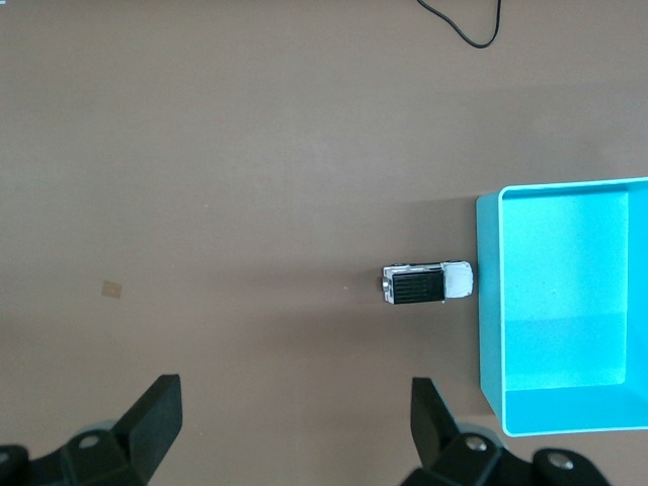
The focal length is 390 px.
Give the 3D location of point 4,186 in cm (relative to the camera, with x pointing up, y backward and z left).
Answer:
(8.5, -56.9, 47.2)

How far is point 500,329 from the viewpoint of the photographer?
483 mm

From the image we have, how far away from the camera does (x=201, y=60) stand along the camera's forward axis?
0.551 meters

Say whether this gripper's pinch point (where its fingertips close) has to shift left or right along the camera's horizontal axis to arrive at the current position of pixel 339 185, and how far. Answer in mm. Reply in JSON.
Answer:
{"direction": "right", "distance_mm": 30}

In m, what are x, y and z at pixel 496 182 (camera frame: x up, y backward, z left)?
(0.089, -0.564, -0.246)

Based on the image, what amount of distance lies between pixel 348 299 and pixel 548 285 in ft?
0.971

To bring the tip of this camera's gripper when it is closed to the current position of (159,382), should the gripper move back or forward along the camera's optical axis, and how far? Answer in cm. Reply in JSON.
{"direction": "back", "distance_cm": 2.2}

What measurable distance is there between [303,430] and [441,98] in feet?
1.753

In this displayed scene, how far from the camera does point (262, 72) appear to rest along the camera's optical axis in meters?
0.552

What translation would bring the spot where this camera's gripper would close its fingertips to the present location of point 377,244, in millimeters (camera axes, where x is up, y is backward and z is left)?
(60, -410, -85)

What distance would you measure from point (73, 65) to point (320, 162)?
0.378m

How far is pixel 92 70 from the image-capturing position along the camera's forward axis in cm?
55.3

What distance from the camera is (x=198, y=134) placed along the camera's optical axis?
56.0 centimetres

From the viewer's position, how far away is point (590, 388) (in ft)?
1.914

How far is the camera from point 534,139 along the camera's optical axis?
21.96 inches

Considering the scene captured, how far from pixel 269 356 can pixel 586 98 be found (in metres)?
0.592

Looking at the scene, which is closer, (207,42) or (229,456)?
(207,42)

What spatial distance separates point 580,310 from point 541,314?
5.9 cm

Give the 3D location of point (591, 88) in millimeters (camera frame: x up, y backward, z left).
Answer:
(222, -551, -377)

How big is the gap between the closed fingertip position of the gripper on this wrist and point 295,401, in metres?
0.469

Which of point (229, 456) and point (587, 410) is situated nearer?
point (587, 410)

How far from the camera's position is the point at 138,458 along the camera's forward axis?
116mm

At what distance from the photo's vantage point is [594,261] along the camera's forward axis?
0.572m

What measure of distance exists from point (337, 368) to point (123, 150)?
1.474 ft
